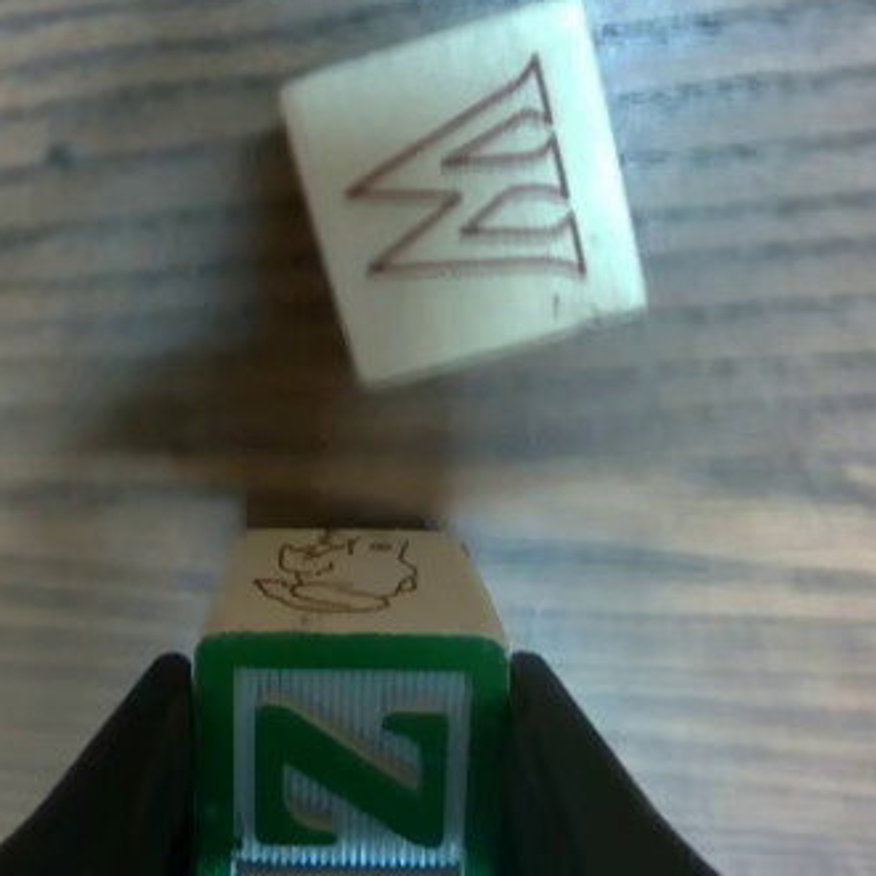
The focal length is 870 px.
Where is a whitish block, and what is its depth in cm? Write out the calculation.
Location: (452, 142)
Edge pixels: (425, 37), (515, 348)
Apparent size = √((515 - 425)² + (348 - 37)²) = 324 px
Actual size ≈ 3.0 cm
Depth = focal length · actual size / apparent size = 870 · 3.0 / 324 = 8.1 cm
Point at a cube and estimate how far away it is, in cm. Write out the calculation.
Location: (351, 654)
Edge pixels: (197, 703), (505, 703)
Apparent size = 505 - 197 = 308 px
Actual size ≈ 3.0 cm
Depth = focal length · actual size / apparent size = 870 · 3.0 / 308 = 8.5 cm
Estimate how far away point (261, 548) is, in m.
0.109
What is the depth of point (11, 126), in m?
0.111
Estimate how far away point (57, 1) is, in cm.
10.7
